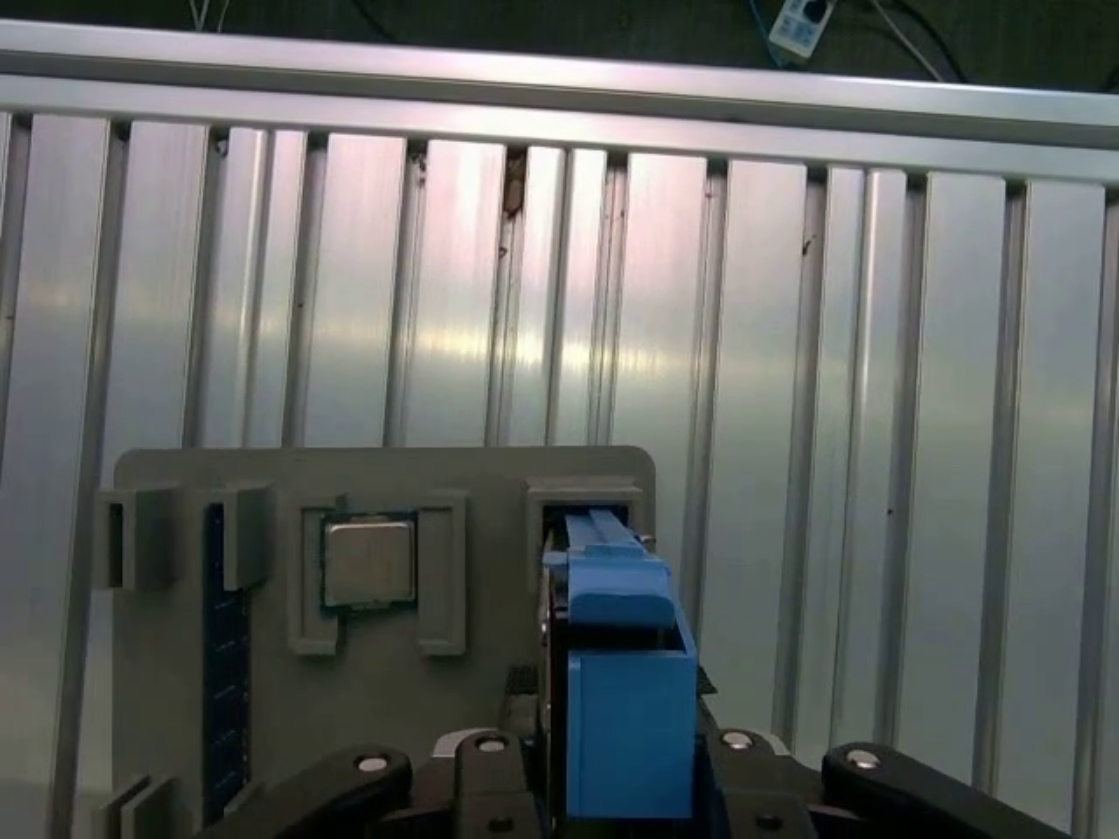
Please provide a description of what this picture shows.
A black robotic gripper holds a blue part at one end of a grey fixture, which also carries a square processor chip and a narrow dark blue circuit board, on a slotted metal surface.
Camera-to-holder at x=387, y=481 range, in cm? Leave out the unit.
25.8
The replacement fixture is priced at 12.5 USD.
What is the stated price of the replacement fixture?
The stated price of the replacement fixture is 12.5 USD.
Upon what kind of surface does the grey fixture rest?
The grey fixture rests on a slotted, silver-coloured metal surface.
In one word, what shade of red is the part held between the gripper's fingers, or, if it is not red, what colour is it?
Blue
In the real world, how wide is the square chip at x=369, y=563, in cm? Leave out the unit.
3.3
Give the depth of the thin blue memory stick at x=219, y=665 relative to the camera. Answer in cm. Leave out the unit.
24.4
